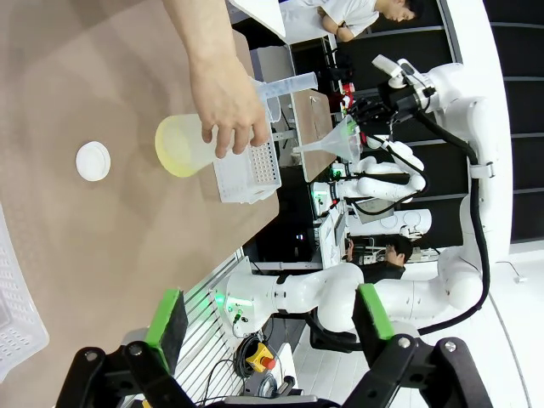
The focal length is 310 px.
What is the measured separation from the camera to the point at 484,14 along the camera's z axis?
2838mm

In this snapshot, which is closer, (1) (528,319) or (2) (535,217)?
(1) (528,319)

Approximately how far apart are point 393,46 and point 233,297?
443.5cm

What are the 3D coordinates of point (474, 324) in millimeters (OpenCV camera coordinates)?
(2232, 1257, 2699)

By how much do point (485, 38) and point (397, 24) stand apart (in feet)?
4.428

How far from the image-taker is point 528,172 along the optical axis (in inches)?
130.56

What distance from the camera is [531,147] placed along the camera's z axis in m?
3.187

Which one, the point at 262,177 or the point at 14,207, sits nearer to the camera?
the point at 14,207

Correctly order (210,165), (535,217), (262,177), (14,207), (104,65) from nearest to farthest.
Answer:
(14,207)
(104,65)
(210,165)
(262,177)
(535,217)

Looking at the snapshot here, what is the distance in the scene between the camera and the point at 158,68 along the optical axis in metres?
0.504

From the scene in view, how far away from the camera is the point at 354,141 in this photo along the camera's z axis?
2.016 feet

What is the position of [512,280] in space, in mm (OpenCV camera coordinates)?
(3212, 946, 3119)

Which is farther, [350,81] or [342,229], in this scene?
[350,81]

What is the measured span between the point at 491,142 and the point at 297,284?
0.606m

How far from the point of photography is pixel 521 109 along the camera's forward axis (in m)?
3.091

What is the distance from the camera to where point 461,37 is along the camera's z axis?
310.0cm

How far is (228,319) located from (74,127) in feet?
2.282

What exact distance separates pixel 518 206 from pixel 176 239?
4.853m

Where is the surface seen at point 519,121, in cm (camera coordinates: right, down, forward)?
(345.7, -122.1, 315.8)

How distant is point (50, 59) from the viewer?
0.961 ft

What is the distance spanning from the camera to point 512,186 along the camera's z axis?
3474mm

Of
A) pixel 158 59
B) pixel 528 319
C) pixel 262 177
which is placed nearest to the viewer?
pixel 158 59

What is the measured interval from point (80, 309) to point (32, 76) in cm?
30.1
